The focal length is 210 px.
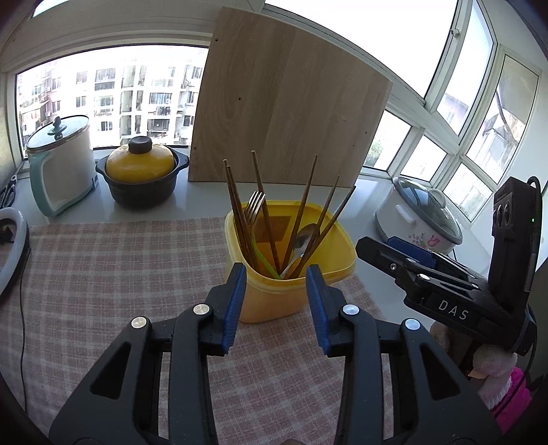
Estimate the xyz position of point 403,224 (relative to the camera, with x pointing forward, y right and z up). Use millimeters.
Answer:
(447, 317, -19)

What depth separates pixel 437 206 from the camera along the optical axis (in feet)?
1.452

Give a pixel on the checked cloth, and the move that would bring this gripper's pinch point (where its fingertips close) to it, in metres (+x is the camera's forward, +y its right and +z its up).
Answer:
(113, 274), offset (0.115, -0.247, -0.054)

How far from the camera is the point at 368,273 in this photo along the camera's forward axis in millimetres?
419

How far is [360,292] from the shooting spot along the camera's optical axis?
370 millimetres

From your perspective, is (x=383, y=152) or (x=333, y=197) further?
(x=383, y=152)

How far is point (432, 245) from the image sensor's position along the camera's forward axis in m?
0.407

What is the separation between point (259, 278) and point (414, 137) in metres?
1.044

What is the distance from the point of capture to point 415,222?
0.416 meters

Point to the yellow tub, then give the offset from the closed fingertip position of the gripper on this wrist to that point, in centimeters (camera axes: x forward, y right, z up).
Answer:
[291,301], offset (10.0, 2.0, -6.4)

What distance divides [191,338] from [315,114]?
0.547 metres

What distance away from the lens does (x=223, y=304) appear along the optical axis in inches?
3.27

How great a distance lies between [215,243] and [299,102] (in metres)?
0.376

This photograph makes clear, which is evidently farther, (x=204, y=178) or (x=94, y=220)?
(x=204, y=178)

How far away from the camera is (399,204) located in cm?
45.4

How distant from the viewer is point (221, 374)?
0.673 feet

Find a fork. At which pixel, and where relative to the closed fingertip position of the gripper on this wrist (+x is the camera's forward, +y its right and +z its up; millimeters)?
[255,207], offset (107, -21, 45)

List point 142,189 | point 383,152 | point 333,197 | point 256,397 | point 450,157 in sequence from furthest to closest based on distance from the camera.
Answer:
point 450,157 → point 383,152 → point 333,197 → point 142,189 → point 256,397

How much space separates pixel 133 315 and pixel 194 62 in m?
0.537

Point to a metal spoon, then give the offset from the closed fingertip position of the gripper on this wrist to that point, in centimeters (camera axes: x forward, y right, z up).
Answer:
[303,240], offset (16.1, 4.1, 0.2)

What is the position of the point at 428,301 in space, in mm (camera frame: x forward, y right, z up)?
(94, 93, -51)
